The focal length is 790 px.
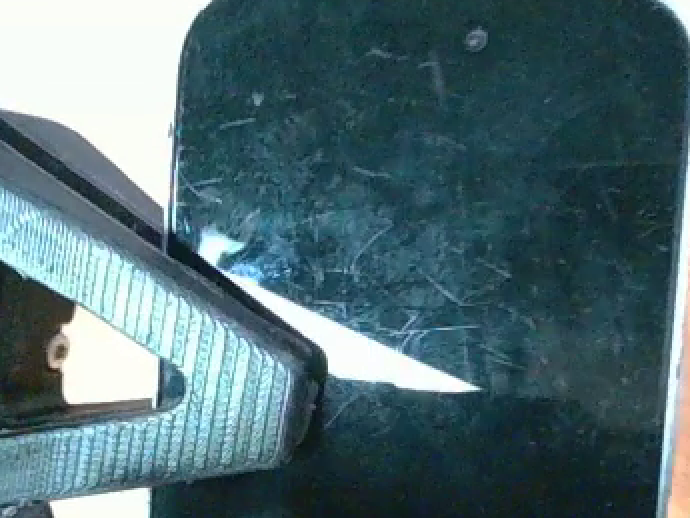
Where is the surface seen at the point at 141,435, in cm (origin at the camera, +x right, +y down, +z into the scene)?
(-2.6, 2.3, 10.3)

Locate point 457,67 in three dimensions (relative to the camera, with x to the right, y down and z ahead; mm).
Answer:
(14, -24, 100)

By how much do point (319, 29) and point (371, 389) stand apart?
4.9cm

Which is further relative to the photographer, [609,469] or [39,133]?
[39,133]

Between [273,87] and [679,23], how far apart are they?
0.05 m

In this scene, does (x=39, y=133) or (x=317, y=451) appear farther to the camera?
(x=39, y=133)

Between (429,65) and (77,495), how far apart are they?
0.238 feet

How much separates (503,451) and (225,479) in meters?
0.04

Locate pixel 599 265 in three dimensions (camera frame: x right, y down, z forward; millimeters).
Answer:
(30, 1, 93)

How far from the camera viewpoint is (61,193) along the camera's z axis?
0.358 feet

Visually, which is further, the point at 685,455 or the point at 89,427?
the point at 685,455

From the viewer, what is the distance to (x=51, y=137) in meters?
0.14

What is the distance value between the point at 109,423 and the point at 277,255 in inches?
1.22

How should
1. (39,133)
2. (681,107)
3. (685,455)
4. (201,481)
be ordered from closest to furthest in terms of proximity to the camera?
(681,107)
(201,481)
(39,133)
(685,455)

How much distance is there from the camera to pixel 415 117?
0.333 ft

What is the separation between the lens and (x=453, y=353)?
0.10 metres

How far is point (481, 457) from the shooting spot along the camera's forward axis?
98mm

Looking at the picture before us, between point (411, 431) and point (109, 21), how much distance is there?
51.7 cm

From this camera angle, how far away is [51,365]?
0.14 meters

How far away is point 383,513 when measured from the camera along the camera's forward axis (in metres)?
0.10

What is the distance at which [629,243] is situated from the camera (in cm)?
9.1

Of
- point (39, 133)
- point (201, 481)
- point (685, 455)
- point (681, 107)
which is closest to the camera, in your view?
point (681, 107)

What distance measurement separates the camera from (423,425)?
10.0cm
